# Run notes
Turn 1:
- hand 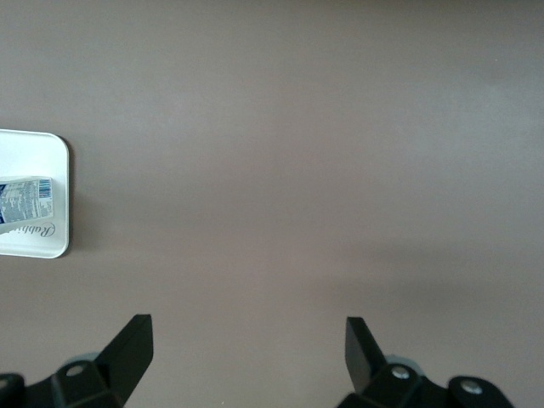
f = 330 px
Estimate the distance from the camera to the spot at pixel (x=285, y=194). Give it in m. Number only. 0.571
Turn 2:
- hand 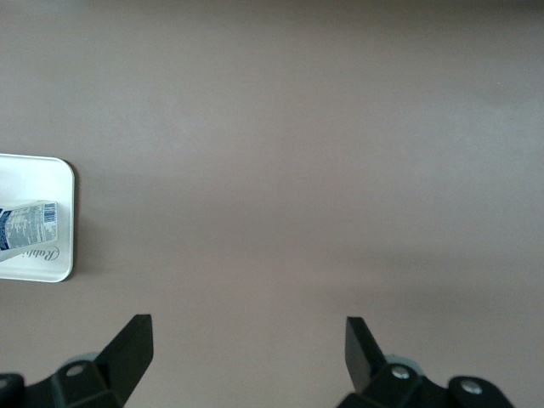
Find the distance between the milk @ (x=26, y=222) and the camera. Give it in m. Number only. 0.511
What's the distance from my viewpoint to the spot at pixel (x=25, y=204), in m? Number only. 0.511
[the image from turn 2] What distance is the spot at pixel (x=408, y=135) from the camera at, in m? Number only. 0.550
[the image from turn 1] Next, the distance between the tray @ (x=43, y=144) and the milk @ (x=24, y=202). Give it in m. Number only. 0.109
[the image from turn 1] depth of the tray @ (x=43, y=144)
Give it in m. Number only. 0.559
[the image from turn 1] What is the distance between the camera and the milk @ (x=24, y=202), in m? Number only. 0.516
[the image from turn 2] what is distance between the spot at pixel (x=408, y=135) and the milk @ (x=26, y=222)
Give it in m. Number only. 0.631
